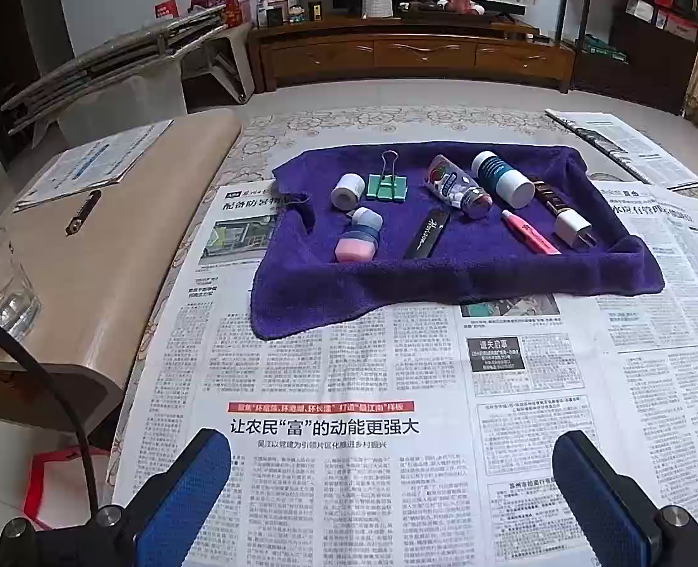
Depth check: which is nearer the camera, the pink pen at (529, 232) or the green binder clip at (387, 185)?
pink pen
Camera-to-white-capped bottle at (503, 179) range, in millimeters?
377
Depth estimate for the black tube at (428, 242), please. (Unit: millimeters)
344
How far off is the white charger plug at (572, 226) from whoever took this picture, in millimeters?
330
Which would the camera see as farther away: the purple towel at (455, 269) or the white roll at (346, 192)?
white roll
